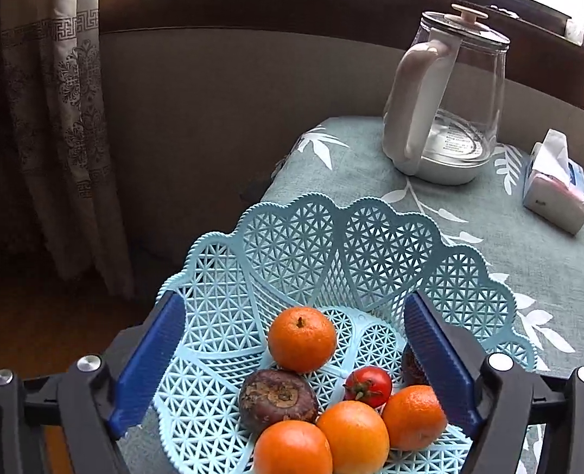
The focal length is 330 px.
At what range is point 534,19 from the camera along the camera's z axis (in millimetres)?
437

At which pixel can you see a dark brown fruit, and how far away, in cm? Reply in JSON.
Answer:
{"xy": [278, 399], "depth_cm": 15.9}

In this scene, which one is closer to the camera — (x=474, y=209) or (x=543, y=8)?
(x=474, y=209)

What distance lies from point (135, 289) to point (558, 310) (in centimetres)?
114.3

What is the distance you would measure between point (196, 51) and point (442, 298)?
653 mm

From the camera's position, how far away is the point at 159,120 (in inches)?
28.97

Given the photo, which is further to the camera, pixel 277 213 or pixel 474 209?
pixel 474 209

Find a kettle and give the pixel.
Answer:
[448,102]

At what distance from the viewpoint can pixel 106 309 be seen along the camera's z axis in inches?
39.36

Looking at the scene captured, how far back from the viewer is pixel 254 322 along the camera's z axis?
206mm

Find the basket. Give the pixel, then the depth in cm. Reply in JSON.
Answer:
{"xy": [350, 232], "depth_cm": 23.4}

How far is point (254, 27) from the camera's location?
0.538 m

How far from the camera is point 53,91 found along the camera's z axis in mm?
601

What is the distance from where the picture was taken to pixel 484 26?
0.907 ft

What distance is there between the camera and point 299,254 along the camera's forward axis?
22.8 cm

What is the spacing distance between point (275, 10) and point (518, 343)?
2.003ft

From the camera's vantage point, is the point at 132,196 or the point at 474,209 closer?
the point at 474,209

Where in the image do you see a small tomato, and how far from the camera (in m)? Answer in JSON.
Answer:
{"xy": [369, 385], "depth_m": 0.166}

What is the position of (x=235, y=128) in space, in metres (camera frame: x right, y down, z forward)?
(-0.123, -0.234, 0.689)

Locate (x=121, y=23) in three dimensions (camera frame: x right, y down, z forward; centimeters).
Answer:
(-40.6, -49.5, 59.2)

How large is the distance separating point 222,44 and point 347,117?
0.307 metres
